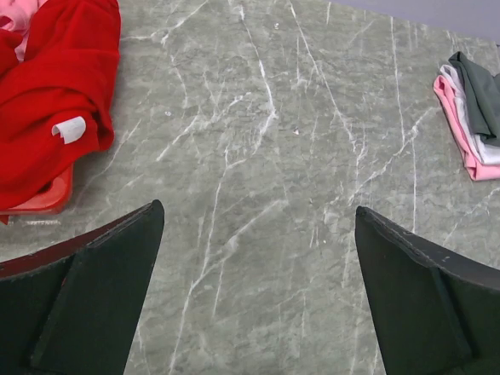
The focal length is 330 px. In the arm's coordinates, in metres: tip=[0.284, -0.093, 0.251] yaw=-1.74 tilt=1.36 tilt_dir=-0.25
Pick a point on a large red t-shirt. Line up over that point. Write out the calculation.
Large red t-shirt: at (60, 94)
Where the gripper would land: (183, 284)
Gap right in the picture ≈ -0.137 m
Gap up in the picture ≈ 0.136 m
Picture right, in the arm's axes = (cos(yaw), sin(yaw)) = (cos(-1.74), sin(-1.74)) = (-0.168, -0.986)
Picture up, in the arm's axes = (-sin(yaw), cos(yaw)) = (0.986, -0.168)
Move = gap right × picture right + gap up × picture up = -0.137 × (-0.168, -0.986) + 0.136 × (0.986, -0.168) = (0.157, 0.112) m
Goal = tip + move = (0.284, -0.093) + (0.157, 0.112) = (0.441, 0.019) m
Length of the move = √(0.157² + 0.112²) = 0.193 m
Lined up already (within 0.02 m)? 0.193 ≥ 0.02, so no
